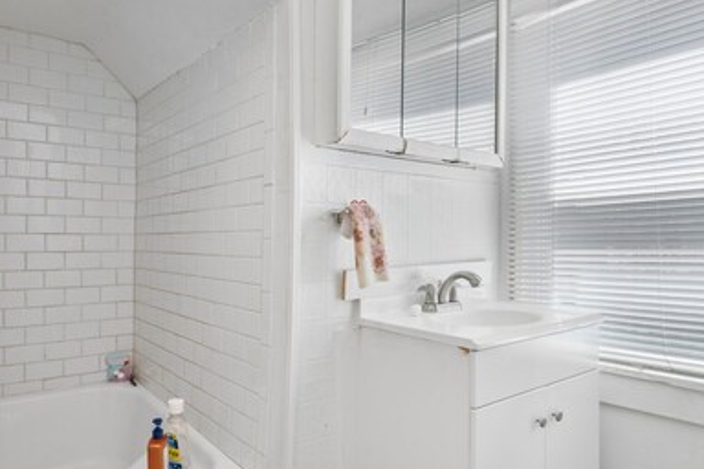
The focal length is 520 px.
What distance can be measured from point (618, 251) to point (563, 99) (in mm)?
601

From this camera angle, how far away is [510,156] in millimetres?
2228

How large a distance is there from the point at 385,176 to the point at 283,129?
1.33ft

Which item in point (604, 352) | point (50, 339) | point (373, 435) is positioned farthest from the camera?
point (50, 339)

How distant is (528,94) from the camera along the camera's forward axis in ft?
7.12

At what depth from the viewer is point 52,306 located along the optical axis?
2271 millimetres

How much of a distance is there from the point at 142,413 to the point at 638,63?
2.35 m

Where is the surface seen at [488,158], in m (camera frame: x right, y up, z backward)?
(0.49, 0.28, -2.00)

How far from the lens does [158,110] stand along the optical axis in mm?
2308

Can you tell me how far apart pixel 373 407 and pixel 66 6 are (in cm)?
193

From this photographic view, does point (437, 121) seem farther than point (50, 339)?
No

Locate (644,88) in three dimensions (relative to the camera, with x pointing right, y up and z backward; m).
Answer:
(0.96, 0.48, -1.85)

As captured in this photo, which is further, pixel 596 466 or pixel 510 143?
pixel 510 143

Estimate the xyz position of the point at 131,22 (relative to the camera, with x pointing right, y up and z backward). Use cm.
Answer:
(-89, 84, -207)

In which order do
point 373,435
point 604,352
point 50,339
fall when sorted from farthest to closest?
point 50,339 > point 604,352 > point 373,435

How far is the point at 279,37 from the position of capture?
1599mm

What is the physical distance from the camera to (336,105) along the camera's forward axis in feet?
5.01

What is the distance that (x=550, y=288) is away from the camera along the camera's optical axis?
207 cm

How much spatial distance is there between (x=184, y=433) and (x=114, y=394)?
763 mm

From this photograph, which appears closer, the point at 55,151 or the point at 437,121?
the point at 437,121

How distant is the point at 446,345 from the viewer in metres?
1.41

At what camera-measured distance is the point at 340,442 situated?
5.42 ft

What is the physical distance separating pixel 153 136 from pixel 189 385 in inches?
45.3
